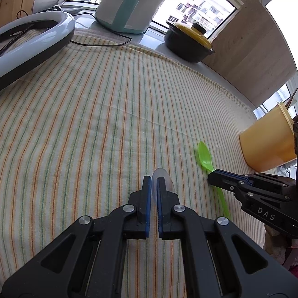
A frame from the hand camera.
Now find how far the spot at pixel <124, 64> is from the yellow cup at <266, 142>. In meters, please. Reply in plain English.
The distance is about 0.308 m.
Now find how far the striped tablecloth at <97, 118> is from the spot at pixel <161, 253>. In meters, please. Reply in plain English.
The distance is about 0.151 m.
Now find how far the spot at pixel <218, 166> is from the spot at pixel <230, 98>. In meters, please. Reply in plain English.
The distance is about 0.312 m.
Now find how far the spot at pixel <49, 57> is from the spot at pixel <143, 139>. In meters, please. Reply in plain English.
The distance is about 0.157 m.
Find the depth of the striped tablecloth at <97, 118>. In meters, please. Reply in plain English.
About 0.139 m.
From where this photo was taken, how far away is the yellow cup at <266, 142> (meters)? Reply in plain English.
Looks like 0.212 m.
